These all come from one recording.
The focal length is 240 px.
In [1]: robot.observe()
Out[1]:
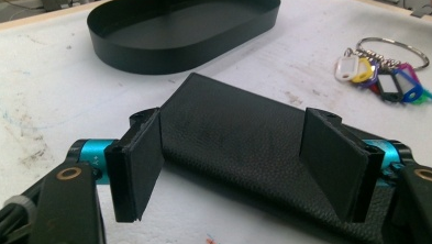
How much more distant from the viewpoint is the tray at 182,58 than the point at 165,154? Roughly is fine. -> ~3 in
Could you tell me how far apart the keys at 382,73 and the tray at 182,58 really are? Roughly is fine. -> ~9 in
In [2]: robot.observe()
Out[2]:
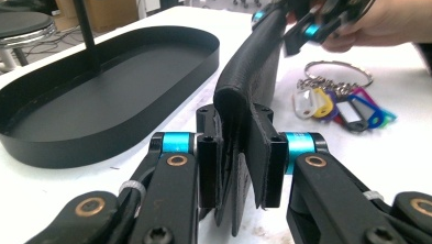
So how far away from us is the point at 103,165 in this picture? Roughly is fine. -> ~8 in
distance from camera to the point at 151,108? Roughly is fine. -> ~9 in
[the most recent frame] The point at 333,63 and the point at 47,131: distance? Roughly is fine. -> ~15 in
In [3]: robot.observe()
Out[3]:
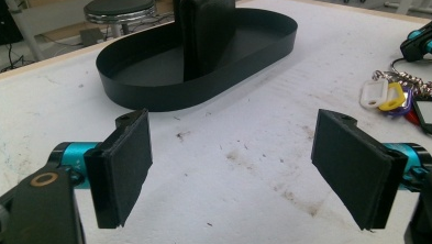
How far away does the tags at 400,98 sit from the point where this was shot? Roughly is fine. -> ~9 in
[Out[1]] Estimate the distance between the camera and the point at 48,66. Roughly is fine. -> ~10 in
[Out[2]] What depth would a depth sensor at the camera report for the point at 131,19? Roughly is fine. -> ~98 in
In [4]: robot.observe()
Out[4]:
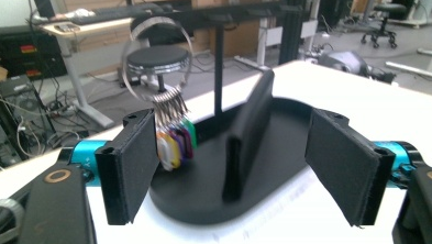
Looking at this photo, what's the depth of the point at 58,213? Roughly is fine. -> ~2 in
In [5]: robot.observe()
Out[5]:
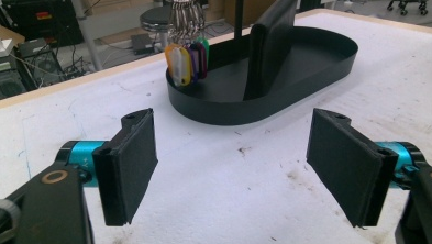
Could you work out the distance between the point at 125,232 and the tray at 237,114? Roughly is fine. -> ~6 in
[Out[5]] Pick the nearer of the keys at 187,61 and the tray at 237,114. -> The tray
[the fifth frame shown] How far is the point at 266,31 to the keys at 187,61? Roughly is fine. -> ~4 in
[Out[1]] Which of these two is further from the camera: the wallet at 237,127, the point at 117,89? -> The point at 117,89
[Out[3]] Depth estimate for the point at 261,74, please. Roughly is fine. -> ~12 in
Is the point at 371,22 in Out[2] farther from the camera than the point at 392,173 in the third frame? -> Yes
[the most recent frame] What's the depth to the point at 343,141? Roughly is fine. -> ~3 in
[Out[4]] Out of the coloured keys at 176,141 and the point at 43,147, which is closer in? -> The coloured keys at 176,141
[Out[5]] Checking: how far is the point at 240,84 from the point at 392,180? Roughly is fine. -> ~10 in
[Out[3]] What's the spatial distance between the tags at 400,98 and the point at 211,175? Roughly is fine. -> ~7 in
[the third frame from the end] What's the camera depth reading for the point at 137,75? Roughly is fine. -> ~12 in
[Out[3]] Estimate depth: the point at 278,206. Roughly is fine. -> ~6 in
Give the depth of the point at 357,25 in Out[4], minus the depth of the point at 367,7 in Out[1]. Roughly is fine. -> 124 in
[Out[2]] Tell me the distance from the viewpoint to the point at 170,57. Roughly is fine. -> ~14 in
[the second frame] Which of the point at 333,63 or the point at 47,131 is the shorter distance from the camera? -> The point at 47,131
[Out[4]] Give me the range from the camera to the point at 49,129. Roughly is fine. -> ~56 in
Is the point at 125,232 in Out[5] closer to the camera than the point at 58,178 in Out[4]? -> No
